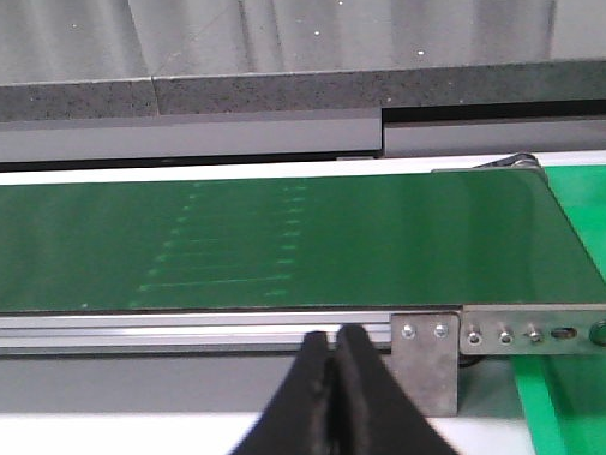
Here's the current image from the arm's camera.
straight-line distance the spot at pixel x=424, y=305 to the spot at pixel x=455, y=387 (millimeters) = 52
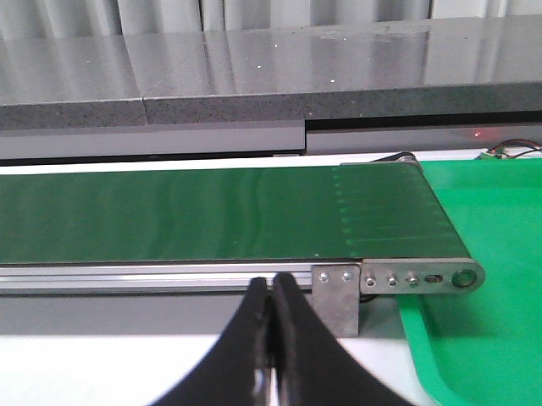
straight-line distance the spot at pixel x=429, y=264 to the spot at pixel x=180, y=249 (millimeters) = 175
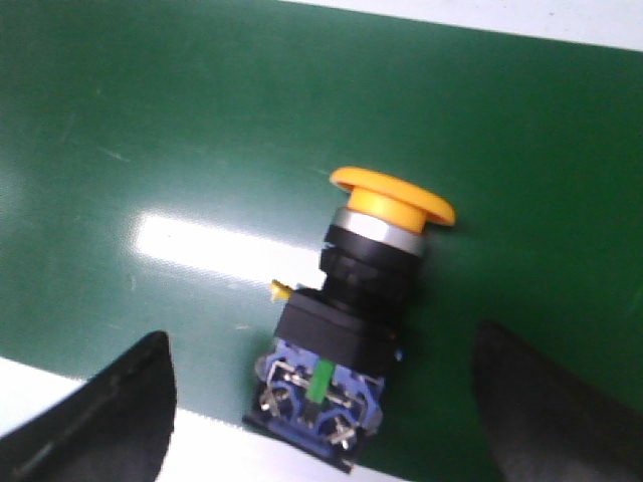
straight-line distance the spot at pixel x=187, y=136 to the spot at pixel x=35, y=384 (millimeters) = 102
